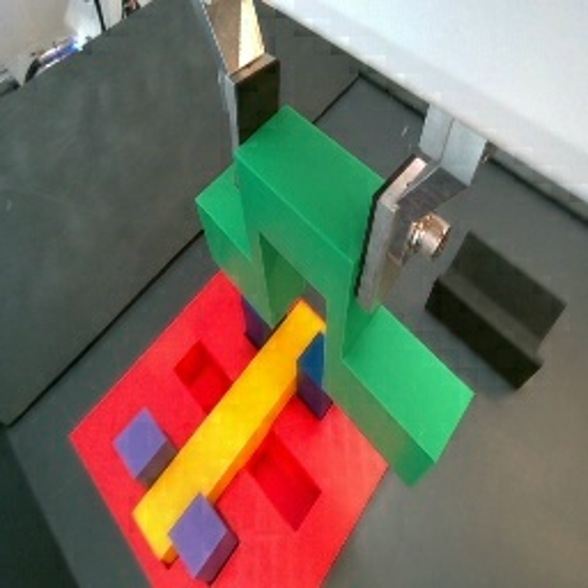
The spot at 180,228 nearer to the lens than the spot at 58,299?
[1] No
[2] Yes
[1]

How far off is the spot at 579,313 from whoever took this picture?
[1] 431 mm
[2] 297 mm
[1]

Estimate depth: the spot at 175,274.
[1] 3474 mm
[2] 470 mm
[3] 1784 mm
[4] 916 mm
[2]

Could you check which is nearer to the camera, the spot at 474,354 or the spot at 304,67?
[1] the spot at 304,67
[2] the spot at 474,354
[2]

